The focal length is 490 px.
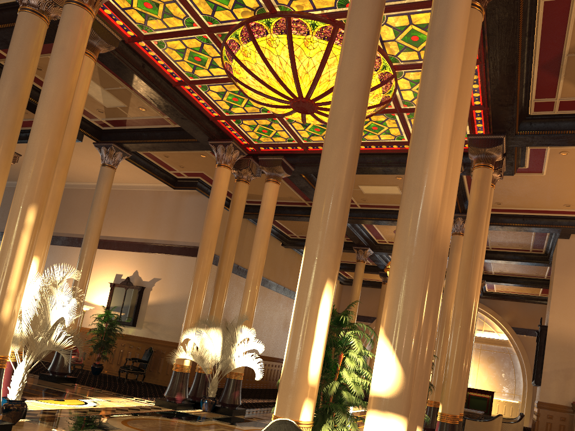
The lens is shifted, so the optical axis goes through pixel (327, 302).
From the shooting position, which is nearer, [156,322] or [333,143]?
[333,143]

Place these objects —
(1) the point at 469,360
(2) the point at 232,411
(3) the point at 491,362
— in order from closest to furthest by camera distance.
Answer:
(1) the point at 469,360 → (2) the point at 232,411 → (3) the point at 491,362

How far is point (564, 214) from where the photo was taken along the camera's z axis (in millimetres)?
12692

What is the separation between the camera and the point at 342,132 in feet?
14.6

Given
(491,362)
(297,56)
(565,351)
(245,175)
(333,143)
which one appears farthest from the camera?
(491,362)

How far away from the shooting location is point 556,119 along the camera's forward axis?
8358 mm

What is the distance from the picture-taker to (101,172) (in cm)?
1207

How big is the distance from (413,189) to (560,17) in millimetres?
4050

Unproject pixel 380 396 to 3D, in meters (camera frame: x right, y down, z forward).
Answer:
(0.45, 0.75, 3.89)

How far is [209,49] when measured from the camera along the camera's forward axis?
8039mm

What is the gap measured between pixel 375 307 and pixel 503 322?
22.0ft

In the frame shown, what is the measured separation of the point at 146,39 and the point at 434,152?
625 centimetres

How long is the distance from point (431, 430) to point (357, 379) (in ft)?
27.6

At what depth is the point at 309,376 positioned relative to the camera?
4.19 metres

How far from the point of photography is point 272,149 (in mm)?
11555

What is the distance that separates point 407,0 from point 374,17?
2159 millimetres

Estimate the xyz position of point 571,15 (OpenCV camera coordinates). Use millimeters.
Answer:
(3023, -3589, 6114)

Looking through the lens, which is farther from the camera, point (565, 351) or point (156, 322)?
point (156, 322)

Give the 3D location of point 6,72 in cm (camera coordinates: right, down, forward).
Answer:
(-417, -297, 631)

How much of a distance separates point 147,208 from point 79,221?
292 cm

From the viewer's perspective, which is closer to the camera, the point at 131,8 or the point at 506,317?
the point at 131,8

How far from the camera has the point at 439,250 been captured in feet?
15.8

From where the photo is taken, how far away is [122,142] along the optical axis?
470 inches
